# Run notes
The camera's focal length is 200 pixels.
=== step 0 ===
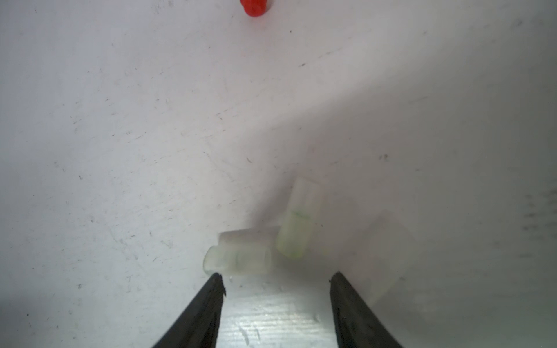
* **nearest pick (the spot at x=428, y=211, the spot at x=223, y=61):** The spot at x=428, y=211
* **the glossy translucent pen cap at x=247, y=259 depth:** 0.113 m
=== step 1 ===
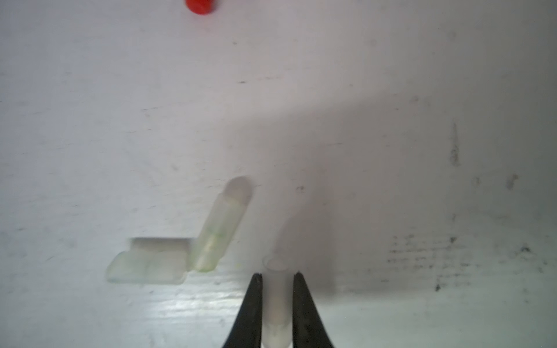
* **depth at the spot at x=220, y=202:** 0.109 m
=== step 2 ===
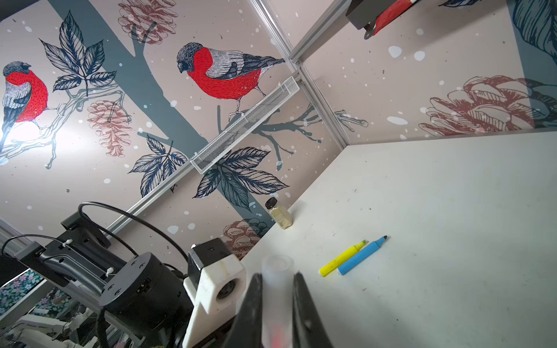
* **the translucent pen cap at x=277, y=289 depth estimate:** 0.083 m
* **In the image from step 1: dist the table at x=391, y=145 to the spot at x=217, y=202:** 0.100 m
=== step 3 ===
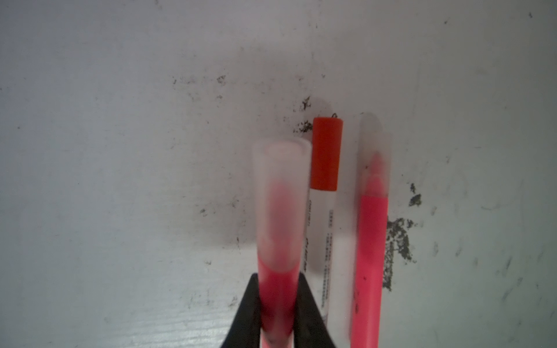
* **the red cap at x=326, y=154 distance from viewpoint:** 0.108 m
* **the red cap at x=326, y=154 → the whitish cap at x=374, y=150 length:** 0.036 m
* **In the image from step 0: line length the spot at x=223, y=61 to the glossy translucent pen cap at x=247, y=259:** 0.114 m
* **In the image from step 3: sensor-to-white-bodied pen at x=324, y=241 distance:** 0.109 m
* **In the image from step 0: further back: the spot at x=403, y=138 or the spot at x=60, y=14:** The spot at x=60, y=14
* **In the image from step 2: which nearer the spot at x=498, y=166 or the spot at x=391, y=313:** The spot at x=391, y=313
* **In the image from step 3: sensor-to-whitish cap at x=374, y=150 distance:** 0.121 m
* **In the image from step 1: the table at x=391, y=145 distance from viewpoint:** 0.105 m
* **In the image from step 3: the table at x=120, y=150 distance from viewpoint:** 0.109 m
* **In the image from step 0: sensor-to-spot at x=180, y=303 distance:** 0.125 m
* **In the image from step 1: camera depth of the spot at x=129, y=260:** 0.112 m
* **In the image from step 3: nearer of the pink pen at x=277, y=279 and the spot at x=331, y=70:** The pink pen at x=277, y=279
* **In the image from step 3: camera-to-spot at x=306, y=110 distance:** 0.120 m
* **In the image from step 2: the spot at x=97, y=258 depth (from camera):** 0.311 m
